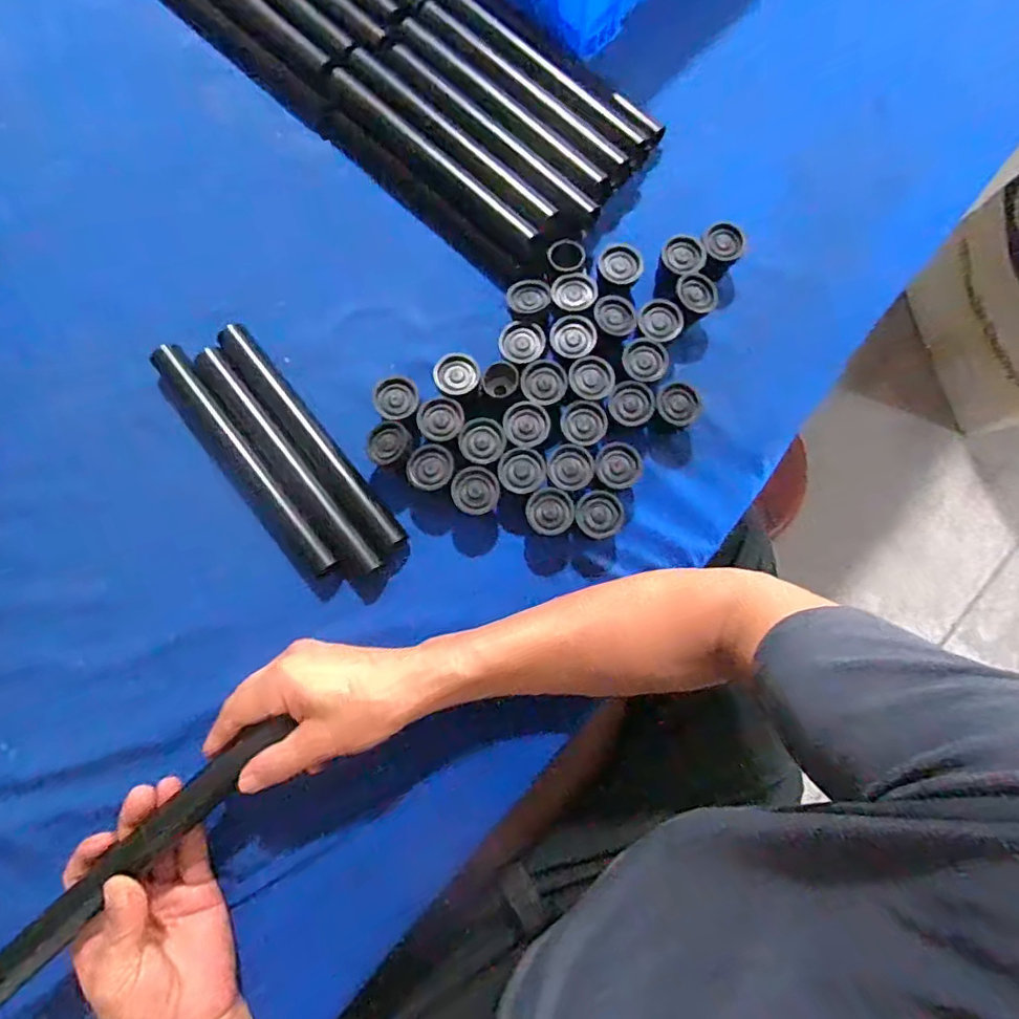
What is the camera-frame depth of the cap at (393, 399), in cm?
46.4
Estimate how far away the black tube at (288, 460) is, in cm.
46.3
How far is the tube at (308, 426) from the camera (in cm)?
46.6
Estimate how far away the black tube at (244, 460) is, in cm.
46.0
